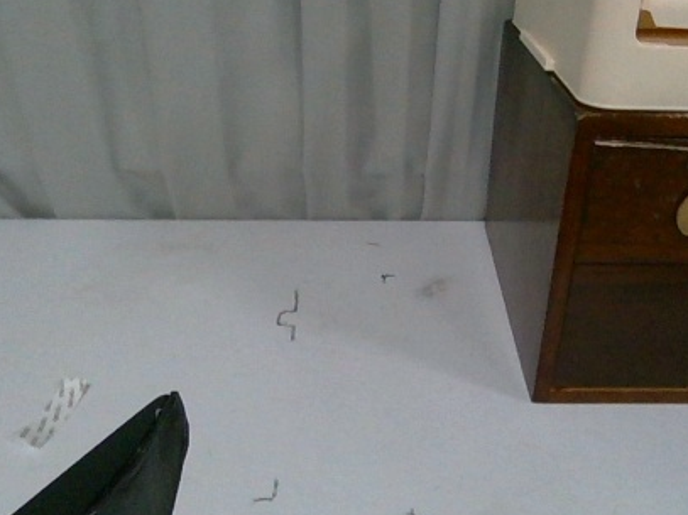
(1) How far back from the lens is the spot at pixel (452, 382)?
Solution: About 50.8 centimetres
(2) What's the camera's distance to the spot at pixel (44, 271)?
Solution: About 64.5 centimetres
(3) Quick check: how far is the spot at pixel (154, 90) from the spot at pixel (452, 382)?
Solution: About 38.6 centimetres
(4) From the camera, how far is the spot at pixel (506, 477)?
Solution: About 42.8 centimetres
(5) Could you check which is nearer to the camera, the spot at pixel (259, 195) or the spot at pixel (88, 357)?
Solution: The spot at pixel (88, 357)
(6) need distance the spot at pixel (44, 271) to the spot at pixel (577, 493)
Solution: About 50.3 centimetres
